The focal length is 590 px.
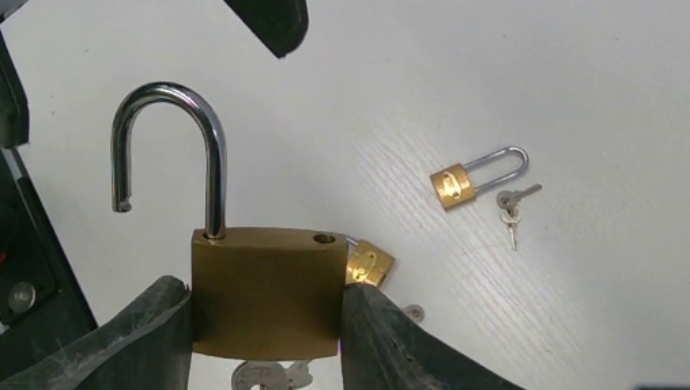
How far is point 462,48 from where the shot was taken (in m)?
0.51

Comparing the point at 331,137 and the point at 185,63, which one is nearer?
the point at 331,137

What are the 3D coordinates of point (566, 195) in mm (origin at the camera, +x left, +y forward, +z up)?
(-165, 461, 0)

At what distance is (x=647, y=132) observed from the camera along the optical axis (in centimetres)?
46.1

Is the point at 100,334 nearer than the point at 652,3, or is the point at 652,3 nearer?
the point at 100,334

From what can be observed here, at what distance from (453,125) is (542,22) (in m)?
0.11

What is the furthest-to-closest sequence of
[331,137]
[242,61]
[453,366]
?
[242,61]
[331,137]
[453,366]

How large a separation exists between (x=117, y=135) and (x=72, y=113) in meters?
0.51

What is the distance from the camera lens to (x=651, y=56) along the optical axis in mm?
475

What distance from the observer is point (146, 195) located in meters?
0.54

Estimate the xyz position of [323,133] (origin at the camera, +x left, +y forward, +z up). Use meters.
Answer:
(0.020, 0.518, 0.053)

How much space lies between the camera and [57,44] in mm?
618

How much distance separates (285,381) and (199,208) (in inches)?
15.14

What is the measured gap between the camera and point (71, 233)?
21.67 inches

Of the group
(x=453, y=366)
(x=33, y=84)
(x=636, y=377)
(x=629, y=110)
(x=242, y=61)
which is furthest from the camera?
(x=33, y=84)

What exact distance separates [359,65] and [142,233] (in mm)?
252

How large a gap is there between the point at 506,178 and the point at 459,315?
112 millimetres

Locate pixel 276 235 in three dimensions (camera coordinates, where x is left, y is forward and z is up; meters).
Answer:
(0.017, 0.142, -0.010)

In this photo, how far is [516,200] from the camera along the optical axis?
1.534ft

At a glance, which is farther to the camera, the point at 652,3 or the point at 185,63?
the point at 185,63

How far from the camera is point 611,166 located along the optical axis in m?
0.46

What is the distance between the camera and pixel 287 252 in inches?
5.31

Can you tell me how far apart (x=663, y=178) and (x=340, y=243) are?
386 millimetres
